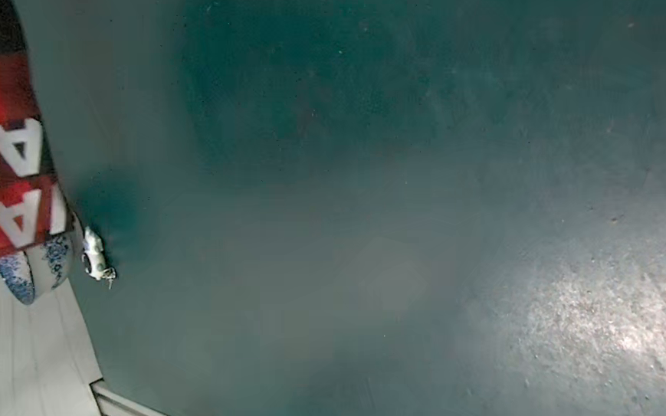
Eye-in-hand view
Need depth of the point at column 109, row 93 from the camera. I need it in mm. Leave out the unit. 503
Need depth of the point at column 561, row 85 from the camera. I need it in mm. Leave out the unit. 190
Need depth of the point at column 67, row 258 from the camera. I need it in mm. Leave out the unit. 615
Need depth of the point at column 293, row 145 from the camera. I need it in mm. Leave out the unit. 332
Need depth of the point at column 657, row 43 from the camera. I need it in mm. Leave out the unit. 159
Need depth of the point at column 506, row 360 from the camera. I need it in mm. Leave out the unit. 242
